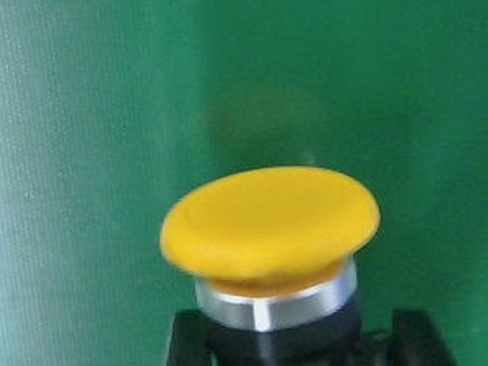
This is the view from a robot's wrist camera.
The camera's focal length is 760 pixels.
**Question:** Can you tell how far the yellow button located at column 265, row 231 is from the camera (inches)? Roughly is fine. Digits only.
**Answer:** 6

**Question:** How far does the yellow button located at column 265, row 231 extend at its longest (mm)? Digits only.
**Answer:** 41

